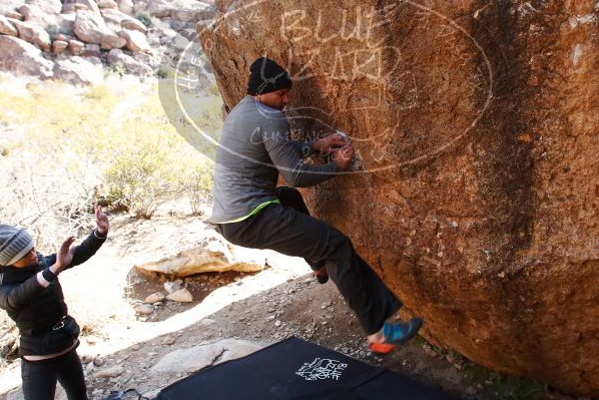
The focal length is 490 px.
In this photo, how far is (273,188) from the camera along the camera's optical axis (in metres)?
2.70

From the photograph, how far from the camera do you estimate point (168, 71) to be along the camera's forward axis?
9312mm

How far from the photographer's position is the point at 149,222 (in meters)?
6.63

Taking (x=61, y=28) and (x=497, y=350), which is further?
(x=61, y=28)

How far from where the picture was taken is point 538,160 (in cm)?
204

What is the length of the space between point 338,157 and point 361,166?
16 cm

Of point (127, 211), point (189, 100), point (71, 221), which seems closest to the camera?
point (71, 221)

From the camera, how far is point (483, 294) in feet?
7.81

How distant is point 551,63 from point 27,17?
23631 mm

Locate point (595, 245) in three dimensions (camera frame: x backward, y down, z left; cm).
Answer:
(-198, 19, -125)

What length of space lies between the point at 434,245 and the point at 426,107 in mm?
701

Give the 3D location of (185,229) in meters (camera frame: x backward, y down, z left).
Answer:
(-5.93, 0.34, 1.35)

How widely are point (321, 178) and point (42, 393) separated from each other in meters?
1.82

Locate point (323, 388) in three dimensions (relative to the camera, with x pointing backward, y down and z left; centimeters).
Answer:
(-275, 105, -14)

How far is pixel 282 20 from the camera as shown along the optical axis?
2.66 m

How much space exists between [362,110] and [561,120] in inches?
37.8

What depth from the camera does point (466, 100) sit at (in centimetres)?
215

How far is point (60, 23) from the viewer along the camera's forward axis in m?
21.6

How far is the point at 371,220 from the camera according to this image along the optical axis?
2.75 metres

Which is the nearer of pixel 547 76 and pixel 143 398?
pixel 547 76

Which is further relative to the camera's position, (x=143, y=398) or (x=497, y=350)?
(x=143, y=398)

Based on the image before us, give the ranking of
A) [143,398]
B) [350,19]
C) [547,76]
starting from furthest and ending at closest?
[143,398], [350,19], [547,76]

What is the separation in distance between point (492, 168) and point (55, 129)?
25.8 ft
